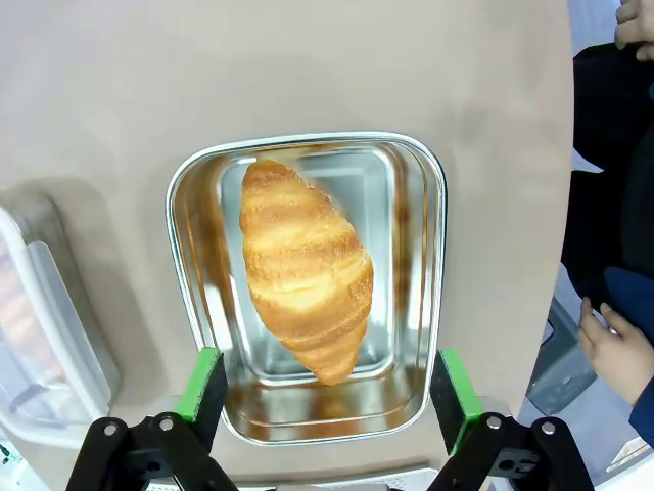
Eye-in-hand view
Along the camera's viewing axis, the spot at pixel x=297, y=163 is 8.1 in out.
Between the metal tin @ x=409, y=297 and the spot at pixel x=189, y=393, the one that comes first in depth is the spot at pixel x=189, y=393.
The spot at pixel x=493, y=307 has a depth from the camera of 10.0 in.
